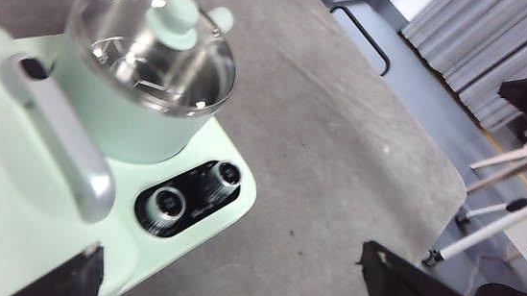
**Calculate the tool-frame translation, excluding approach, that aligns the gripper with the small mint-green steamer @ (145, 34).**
left 0.078 metres, up 0.034 metres

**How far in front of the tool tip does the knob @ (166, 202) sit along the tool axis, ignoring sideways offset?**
0.246 metres

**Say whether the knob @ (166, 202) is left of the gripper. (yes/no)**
yes

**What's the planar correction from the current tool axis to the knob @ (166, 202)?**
left 0.061 metres, down 0.108 metres

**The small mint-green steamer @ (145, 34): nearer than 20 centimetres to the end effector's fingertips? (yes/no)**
no

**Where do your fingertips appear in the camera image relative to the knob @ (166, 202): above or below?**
below

